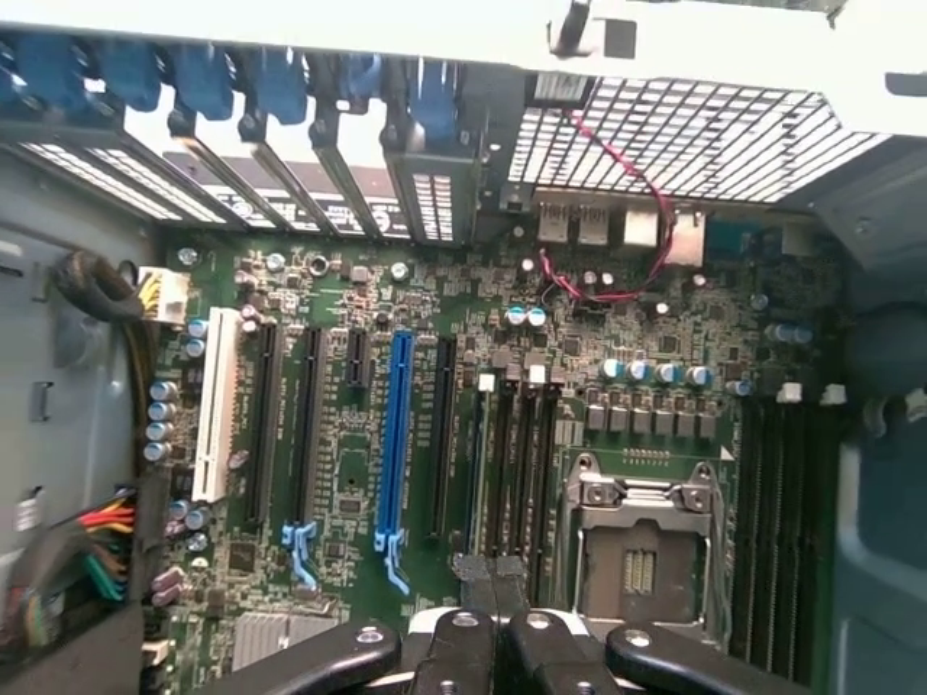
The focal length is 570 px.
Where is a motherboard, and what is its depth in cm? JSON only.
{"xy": [378, 413], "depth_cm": 26.6}
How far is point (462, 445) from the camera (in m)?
0.27
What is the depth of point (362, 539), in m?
0.26
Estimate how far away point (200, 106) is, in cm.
15.5
